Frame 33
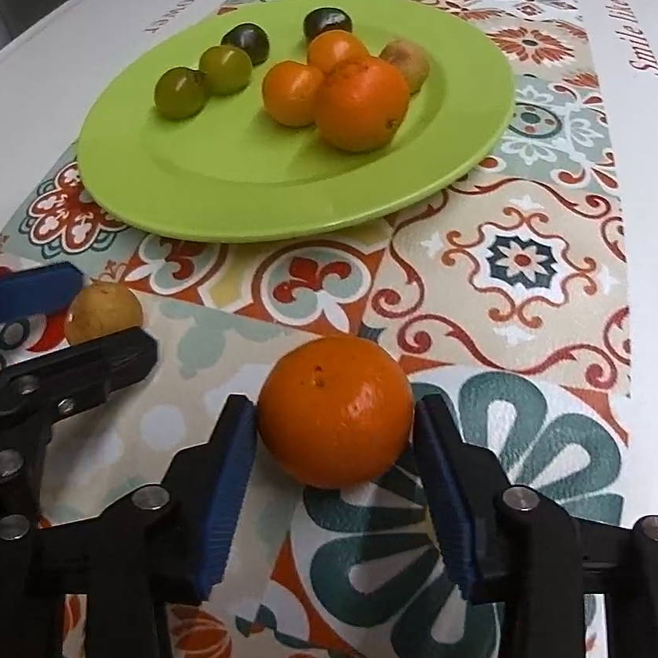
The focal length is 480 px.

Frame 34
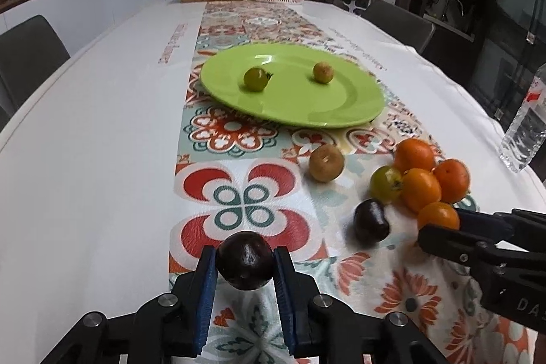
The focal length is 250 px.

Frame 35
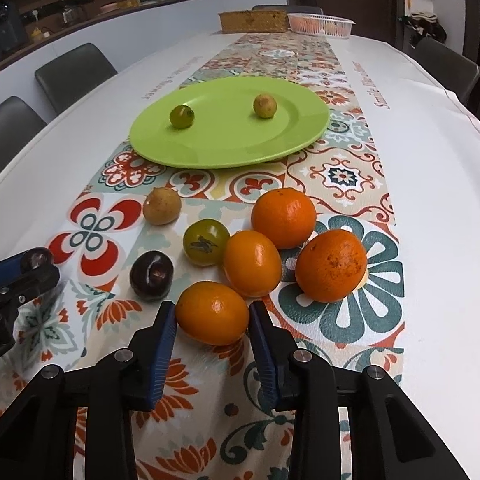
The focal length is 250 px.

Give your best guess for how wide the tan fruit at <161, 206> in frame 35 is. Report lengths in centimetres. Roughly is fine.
3
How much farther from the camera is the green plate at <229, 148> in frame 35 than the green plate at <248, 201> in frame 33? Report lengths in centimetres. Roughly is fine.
5
